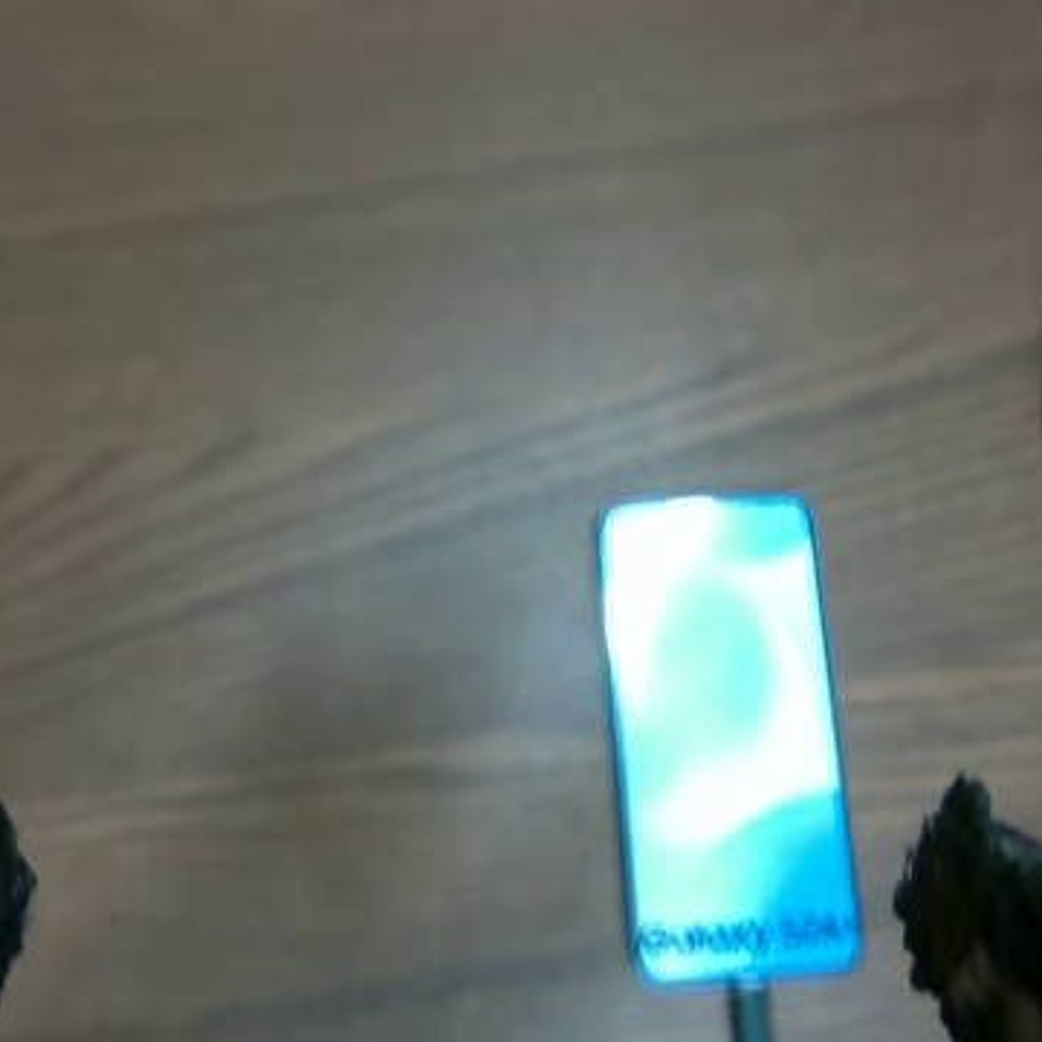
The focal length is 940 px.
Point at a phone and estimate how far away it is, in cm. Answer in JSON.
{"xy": [716, 632], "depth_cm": 32.2}
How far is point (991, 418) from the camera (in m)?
0.35
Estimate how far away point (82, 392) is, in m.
0.34
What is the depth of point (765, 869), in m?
0.31
